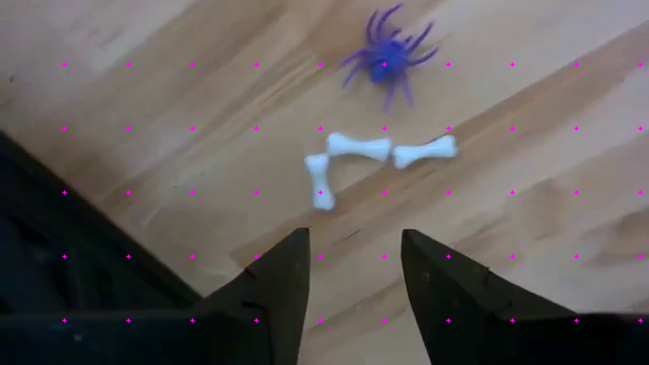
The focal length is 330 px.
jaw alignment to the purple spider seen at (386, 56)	Right: 1 cm; up: 6 cm
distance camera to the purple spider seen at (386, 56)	12 cm
